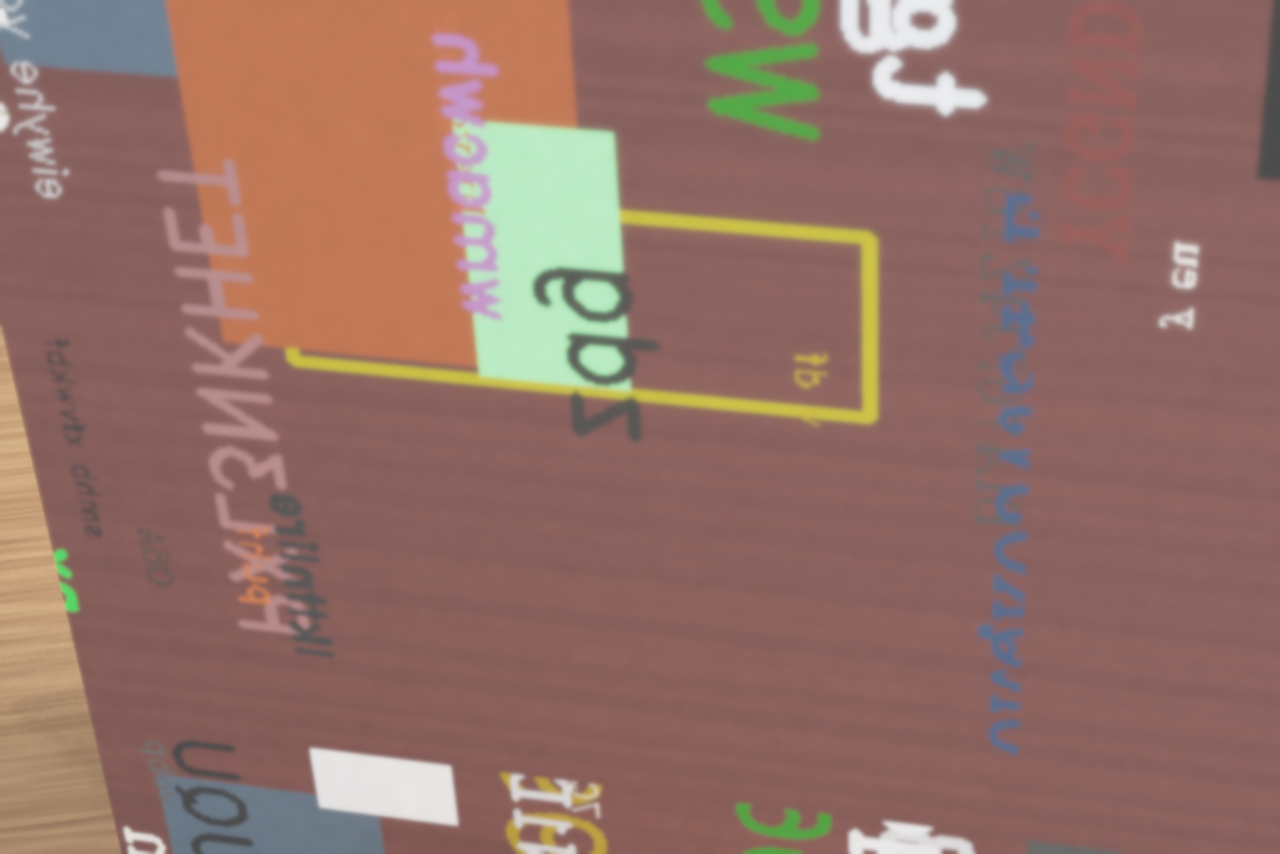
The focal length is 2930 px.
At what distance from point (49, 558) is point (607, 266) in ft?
0.665

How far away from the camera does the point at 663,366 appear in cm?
22.8

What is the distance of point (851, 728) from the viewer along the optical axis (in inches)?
9.73

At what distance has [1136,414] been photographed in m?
0.220

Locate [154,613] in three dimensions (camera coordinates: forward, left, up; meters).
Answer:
(0.258, 0.043, -0.016)

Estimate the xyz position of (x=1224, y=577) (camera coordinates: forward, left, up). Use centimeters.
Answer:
(22.8, -4.5, -1.2)

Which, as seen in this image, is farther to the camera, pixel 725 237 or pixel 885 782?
pixel 885 782

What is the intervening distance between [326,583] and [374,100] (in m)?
0.050

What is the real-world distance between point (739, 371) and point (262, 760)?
67 millimetres

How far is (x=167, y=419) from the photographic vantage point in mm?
243

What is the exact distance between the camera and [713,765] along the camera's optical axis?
0.254 m

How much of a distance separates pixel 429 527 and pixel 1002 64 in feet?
0.221

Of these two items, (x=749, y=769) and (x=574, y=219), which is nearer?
(x=574, y=219)

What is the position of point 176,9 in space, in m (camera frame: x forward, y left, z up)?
(0.217, 0.034, 0.031)

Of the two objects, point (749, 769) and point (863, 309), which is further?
point (749, 769)

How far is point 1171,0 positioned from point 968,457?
0.043 m

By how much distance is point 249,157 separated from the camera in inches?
8.83

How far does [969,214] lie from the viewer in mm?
213

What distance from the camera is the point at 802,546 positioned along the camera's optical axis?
0.774 ft

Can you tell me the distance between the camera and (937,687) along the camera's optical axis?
0.242 m
